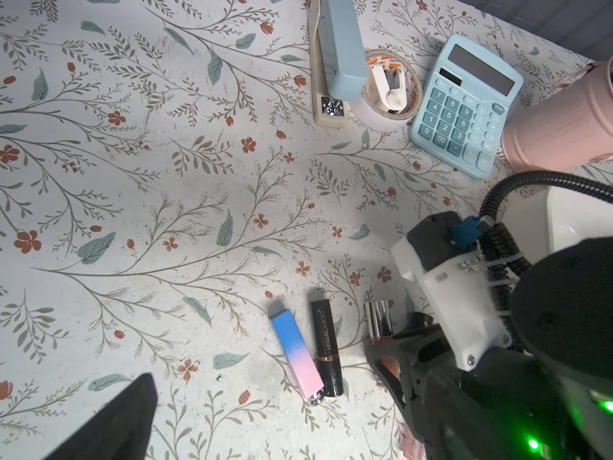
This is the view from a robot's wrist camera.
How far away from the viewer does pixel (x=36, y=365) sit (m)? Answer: About 0.190 metres
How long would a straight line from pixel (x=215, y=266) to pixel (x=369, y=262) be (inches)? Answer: About 6.3 inches
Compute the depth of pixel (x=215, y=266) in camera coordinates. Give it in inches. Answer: About 9.7 inches
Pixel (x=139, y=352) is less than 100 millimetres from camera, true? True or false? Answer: False
